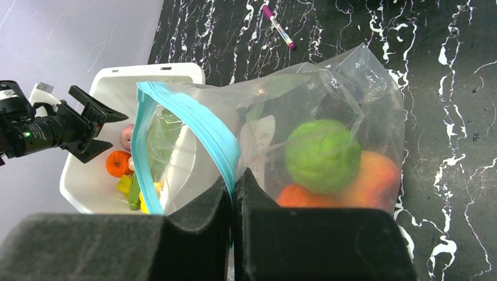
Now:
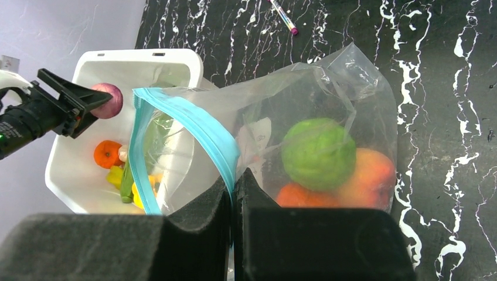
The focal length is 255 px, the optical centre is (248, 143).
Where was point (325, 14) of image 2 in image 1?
[320, 30]
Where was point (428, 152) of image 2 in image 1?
[417, 154]
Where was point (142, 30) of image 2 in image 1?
[153, 49]
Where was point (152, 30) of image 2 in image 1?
[163, 48]
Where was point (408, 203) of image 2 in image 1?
[400, 204]
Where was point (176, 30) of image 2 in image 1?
[184, 48]
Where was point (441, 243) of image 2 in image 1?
[433, 243]
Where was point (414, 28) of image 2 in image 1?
[401, 39]
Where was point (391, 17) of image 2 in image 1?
[380, 30]
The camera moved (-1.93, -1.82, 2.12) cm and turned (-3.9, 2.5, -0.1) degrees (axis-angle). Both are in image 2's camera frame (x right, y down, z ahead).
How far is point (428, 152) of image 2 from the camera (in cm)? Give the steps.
Match in image 1: (417, 154)
Lens distortion: small
Without the rotation = (417, 154) rotated by (3.9, -2.5, 0.1) degrees = (401, 137)
Shift in x = 401 - 428 = -27 px
Pixels from centre = 401 - 248 = 153 px
Depth = (focal length * move right - pixels from centre * move ahead) / shift = (255 * (-1.93) - 153 * 2.12) / (-27) = (-492.15 - 324.36) / (-27) = -816.51 / (-27) = 30.2 cm
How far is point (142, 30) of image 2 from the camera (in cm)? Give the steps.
Match in image 1: (153, 49)
Lens distortion: small
Without the rotation = (153, 49) rotated by (3.9, -2.5, 0.1) degrees = (137, 27)
Shift in x = 137 - 142 = -5 px, too small to triangulate
Depth: about 73.9 cm
